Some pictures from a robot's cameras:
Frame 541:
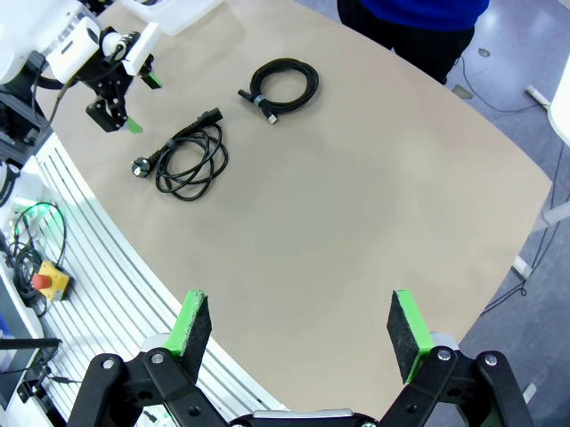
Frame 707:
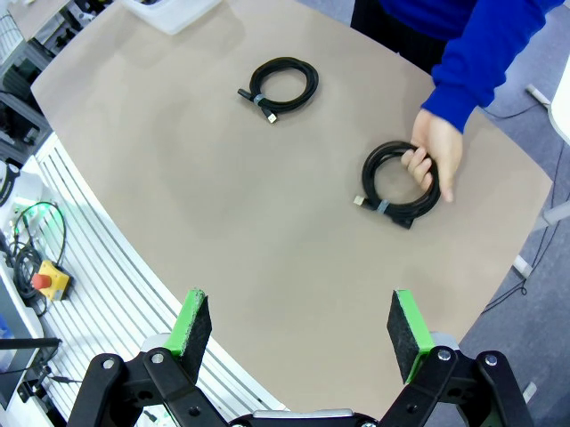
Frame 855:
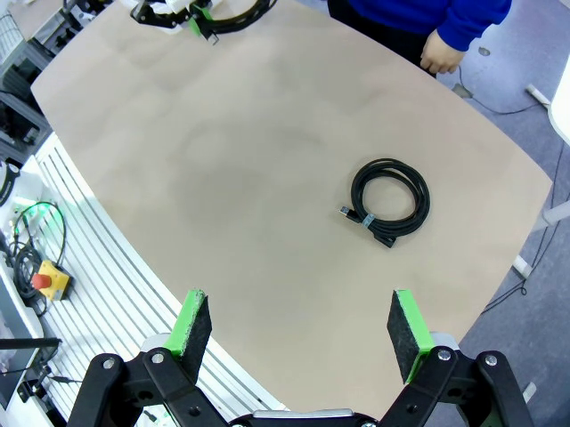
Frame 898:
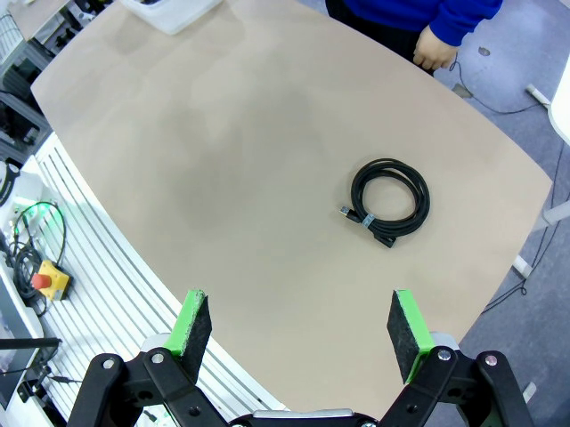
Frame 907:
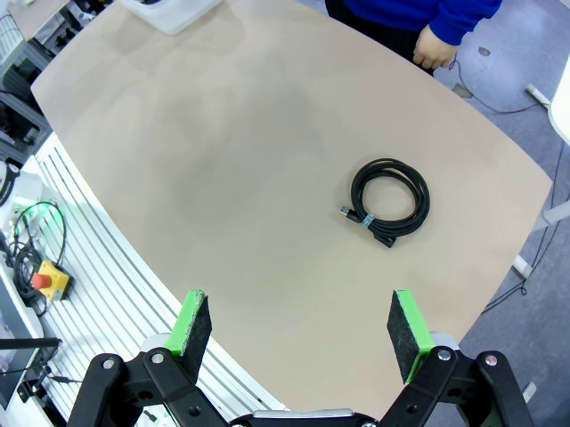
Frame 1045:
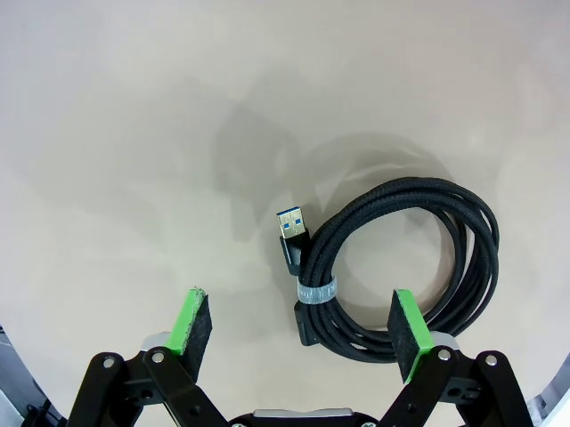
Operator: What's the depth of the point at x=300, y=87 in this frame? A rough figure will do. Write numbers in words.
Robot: one hundred forty-nine millimetres
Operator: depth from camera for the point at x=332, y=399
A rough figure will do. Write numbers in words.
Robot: two hundred thirty-six millimetres
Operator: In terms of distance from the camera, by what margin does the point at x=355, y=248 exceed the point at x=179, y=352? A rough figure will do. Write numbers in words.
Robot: eighty-six millimetres
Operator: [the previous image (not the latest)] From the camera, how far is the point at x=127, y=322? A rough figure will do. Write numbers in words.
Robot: six hundred forty-four millimetres
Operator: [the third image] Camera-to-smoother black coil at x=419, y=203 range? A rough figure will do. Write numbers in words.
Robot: four hundred sixty-three millimetres
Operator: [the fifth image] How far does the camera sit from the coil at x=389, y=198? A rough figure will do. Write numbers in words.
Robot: four hundred ninety millimetres
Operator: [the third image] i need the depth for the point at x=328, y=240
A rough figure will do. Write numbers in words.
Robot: four hundred eighty-seven millimetres
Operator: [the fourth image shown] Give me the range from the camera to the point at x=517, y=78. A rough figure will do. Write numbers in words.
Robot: one thousand four hundred thirty-five millimetres
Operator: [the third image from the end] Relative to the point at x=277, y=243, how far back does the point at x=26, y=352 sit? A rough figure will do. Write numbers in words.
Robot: one hundred five millimetres
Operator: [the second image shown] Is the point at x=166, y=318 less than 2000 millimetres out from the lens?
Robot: yes
